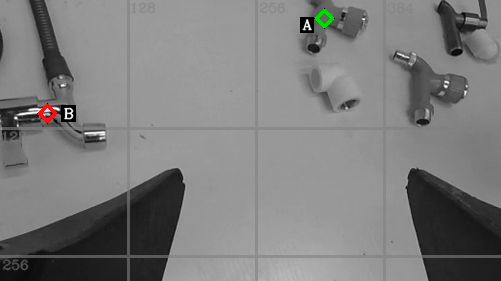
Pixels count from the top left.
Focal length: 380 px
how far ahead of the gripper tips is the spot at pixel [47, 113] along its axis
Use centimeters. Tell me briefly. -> 13.6 cm along the approach axis.
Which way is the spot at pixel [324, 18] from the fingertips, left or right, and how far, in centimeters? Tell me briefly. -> I'd say 3.5 cm to the right.
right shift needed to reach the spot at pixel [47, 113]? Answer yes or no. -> No
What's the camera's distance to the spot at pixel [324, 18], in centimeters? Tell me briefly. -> Roughly 49.4 cm from the viewpoint.
